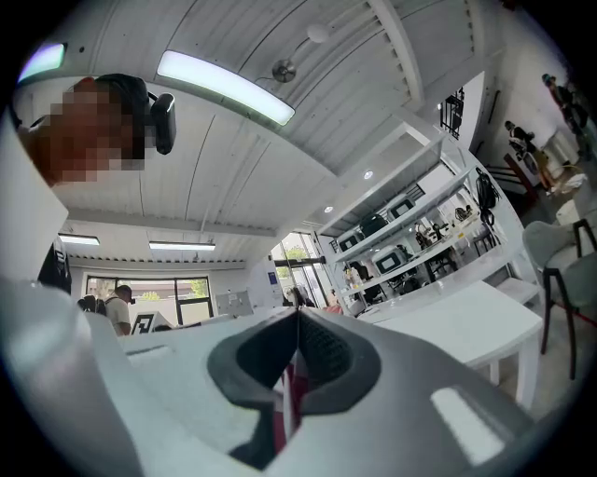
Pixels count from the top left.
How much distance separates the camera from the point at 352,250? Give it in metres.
About 1.543 metres from the camera.
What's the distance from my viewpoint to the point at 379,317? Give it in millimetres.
Around 1245 millimetres.
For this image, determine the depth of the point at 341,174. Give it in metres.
It's about 2.241 metres away.
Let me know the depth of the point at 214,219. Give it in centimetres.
Roughly 243.4 centimetres.
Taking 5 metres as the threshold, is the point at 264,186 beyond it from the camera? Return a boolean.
false
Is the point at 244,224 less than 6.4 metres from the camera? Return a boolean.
true
